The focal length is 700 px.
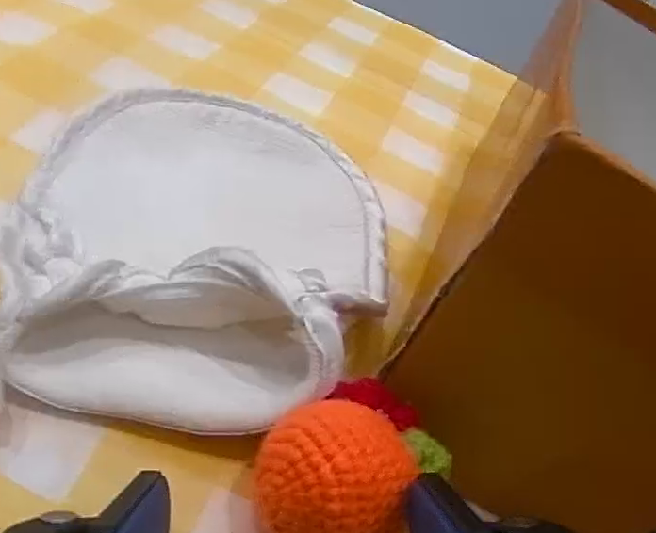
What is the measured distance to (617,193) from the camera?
5.34 inches

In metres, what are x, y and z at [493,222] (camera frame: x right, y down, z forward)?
(0.037, -0.010, 0.156)

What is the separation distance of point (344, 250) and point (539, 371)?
0.340 ft

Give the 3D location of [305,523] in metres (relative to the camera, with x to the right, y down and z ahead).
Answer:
(-0.005, 0.058, 0.152)

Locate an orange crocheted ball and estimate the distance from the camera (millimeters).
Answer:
[333,481], 151 millimeters

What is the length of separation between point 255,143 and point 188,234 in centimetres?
5.8

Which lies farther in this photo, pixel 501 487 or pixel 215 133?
pixel 215 133

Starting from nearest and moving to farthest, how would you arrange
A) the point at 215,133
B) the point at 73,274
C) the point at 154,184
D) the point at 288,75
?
the point at 73,274 < the point at 154,184 < the point at 215,133 < the point at 288,75

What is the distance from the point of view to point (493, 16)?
1.485 meters

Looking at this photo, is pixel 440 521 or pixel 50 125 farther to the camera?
pixel 50 125

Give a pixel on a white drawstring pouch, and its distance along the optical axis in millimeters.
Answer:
(189, 288), 186 millimeters

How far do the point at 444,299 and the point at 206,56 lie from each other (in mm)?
214

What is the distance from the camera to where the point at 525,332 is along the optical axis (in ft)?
0.533

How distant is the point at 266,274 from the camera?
0.183 m

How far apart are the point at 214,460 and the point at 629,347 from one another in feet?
0.358

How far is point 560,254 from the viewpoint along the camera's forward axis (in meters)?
0.148

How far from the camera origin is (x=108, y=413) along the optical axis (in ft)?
0.576

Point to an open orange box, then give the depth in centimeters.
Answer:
(632, 345), 15.3 centimeters

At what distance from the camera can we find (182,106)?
273 mm

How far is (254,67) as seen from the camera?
337mm
